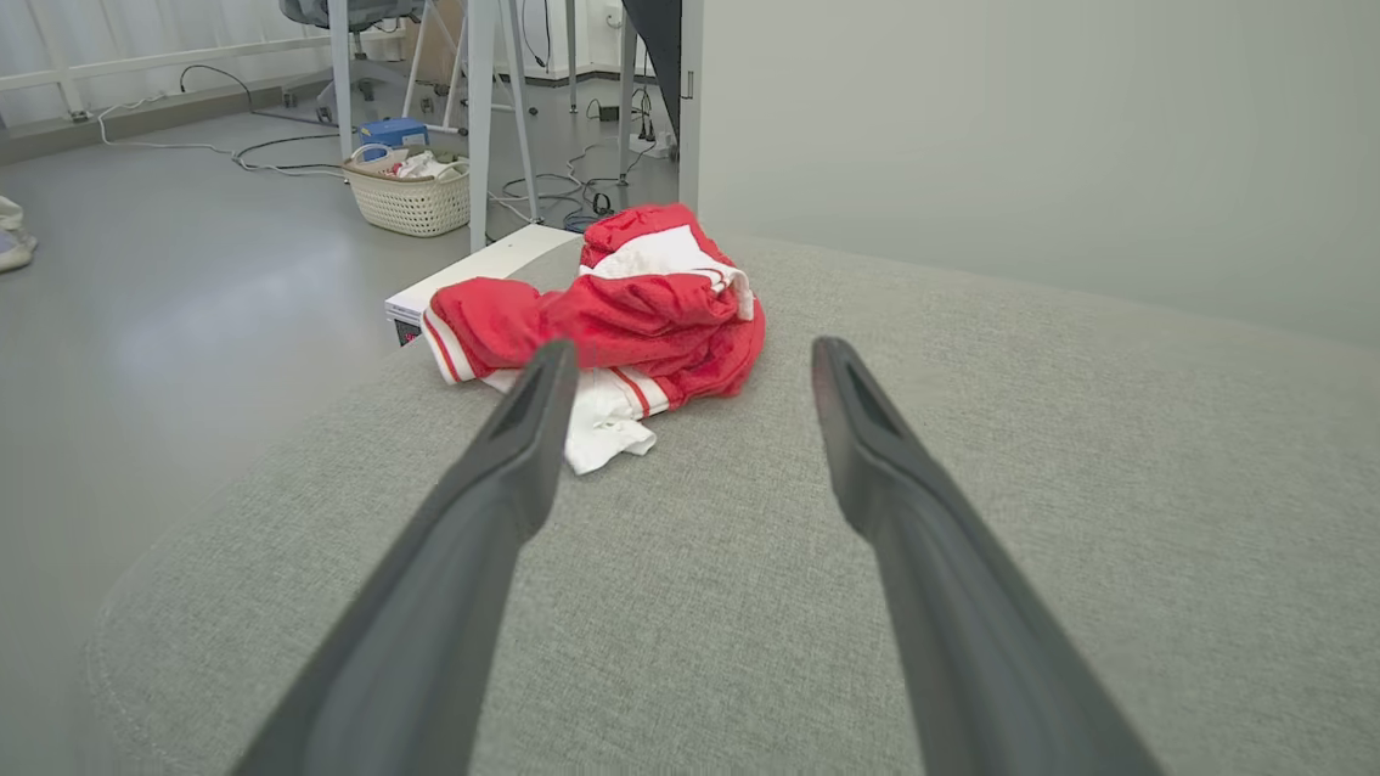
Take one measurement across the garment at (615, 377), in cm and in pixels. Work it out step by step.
Physical size ≈ 9.2 cm
Opposite edges: (574, 280), (646, 450)
Size in pixels = √((646 − 574)² + (450 − 280)²) = 185 px
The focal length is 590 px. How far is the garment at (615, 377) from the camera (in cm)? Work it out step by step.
Depth = focal length × physical size / size in pixels = 590 × 9.2 / 185 = 29.3 cm
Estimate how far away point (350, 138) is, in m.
1.683
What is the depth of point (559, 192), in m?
1.732
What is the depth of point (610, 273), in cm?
39.1
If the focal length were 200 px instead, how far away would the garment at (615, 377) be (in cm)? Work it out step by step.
Depth = focal length × physical size / size in pixels = 200 × 9.2 / 185 = 9.9 cm
